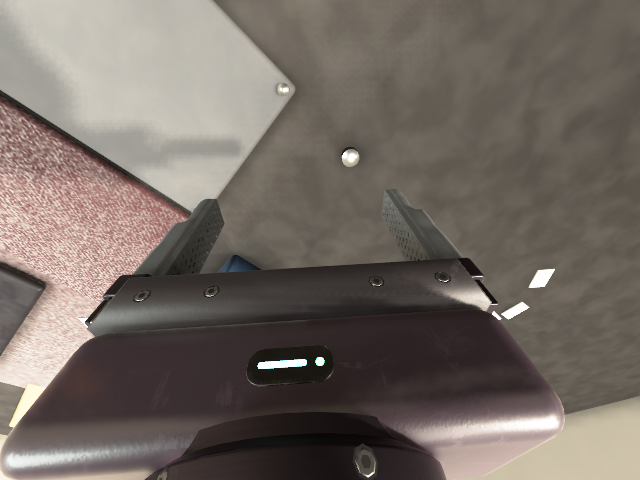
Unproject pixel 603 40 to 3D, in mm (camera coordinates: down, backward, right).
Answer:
(-200, -236, 285)

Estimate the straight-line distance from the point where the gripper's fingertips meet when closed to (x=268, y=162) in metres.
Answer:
0.175

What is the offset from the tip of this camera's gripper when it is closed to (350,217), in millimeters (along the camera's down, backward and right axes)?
(-11, -193, 58)

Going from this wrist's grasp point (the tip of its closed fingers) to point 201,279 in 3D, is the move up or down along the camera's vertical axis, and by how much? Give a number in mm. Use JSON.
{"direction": "down", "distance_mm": 35}

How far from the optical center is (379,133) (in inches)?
11.30

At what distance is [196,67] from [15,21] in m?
0.163

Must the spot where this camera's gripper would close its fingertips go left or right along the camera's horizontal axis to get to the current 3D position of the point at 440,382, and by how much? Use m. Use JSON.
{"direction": "right", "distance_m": 0.037}

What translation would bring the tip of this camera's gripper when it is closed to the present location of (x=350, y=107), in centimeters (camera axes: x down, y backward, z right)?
(-13.0, -10.9, 4.7)

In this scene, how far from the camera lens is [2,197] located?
12.83 inches

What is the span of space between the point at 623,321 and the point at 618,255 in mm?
226

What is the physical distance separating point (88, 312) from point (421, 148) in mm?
668

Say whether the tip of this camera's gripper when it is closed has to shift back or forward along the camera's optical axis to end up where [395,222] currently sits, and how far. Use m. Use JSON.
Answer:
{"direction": "back", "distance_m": 0.024}

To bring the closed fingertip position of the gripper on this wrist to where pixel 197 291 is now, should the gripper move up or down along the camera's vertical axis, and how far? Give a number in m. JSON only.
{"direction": "down", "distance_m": 0.038}

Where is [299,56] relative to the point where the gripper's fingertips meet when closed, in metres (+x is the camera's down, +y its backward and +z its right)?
(-0.168, -0.083, -0.009)

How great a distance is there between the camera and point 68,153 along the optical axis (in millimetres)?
291

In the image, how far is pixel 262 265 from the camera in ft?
1.349

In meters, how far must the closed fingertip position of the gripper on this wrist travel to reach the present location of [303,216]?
0.193

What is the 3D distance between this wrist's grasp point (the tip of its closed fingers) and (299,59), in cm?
18.7

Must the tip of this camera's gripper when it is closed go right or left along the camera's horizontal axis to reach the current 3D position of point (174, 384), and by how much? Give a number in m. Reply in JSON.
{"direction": "left", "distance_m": 0.019}

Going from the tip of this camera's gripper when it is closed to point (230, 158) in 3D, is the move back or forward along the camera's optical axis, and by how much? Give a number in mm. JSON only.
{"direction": "forward", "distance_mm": 130}
